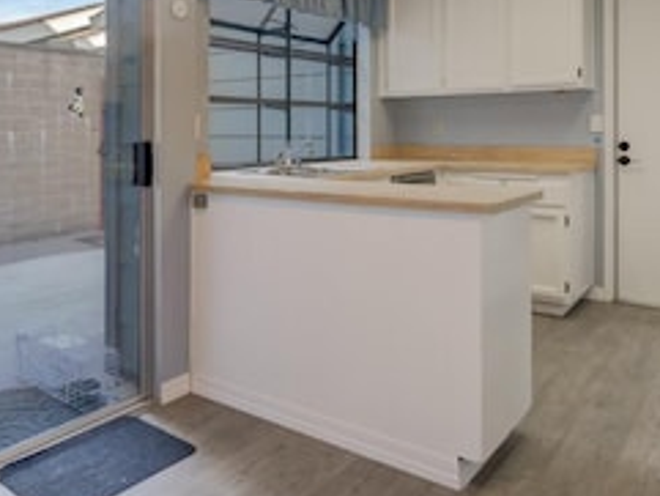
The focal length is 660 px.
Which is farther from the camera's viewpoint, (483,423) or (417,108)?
(417,108)

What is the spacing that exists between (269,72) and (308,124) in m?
0.56

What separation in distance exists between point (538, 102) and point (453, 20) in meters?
0.81

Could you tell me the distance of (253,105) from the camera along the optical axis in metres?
4.06

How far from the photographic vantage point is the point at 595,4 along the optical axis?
4.40 metres

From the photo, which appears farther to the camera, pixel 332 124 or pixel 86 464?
pixel 332 124

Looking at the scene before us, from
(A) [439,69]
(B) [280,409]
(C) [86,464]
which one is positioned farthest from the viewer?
(A) [439,69]

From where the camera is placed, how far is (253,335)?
2.74m

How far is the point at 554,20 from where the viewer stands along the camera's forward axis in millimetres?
4266

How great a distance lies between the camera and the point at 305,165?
3.96 meters

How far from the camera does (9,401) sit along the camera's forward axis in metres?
2.40

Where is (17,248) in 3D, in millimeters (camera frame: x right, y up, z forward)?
(-1146, 5, 2270)

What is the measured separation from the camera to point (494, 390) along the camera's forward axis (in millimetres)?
2334

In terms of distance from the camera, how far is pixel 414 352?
2344mm

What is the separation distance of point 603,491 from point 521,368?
1.45ft

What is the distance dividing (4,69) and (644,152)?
3.89 metres

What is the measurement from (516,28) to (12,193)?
134 inches

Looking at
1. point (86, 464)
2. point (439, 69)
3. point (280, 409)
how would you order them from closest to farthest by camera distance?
point (86, 464)
point (280, 409)
point (439, 69)

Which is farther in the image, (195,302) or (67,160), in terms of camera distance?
(195,302)

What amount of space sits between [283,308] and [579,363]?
5.45 feet

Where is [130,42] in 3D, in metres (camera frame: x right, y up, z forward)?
(-0.85, 0.87, 2.60)

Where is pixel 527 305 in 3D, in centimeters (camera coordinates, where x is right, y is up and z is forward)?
(69, -19, 261)

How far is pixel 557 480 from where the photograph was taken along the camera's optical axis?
240cm
